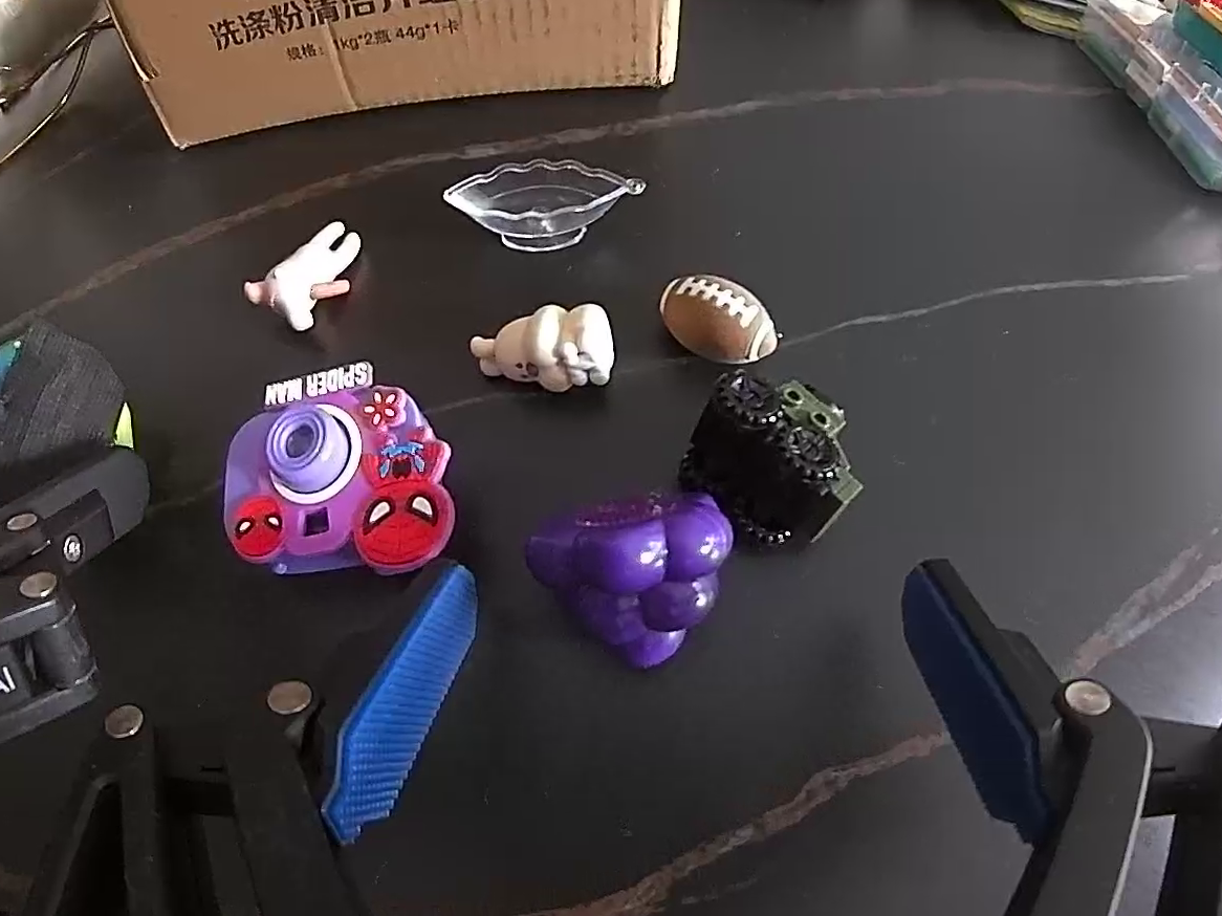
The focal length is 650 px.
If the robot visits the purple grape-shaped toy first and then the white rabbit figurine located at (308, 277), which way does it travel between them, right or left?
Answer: left
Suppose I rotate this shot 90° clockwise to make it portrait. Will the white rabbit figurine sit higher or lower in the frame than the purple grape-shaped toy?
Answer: higher
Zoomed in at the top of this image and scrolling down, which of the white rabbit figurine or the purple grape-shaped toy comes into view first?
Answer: the white rabbit figurine
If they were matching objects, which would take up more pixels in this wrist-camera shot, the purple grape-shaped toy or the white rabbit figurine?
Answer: the purple grape-shaped toy
